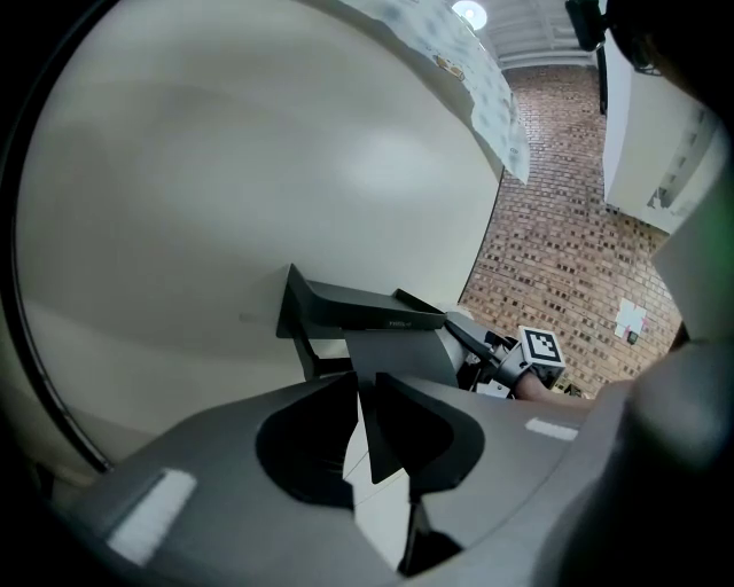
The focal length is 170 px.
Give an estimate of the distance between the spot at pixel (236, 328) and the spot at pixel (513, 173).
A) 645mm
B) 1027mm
A)
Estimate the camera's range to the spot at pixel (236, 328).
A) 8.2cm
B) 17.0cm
B)
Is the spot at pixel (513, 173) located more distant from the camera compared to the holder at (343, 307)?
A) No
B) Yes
B)
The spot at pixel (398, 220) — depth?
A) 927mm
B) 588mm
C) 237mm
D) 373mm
C)
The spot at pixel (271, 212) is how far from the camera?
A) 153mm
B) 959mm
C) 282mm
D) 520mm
A)
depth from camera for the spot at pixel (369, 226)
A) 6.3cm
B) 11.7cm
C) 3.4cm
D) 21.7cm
D)
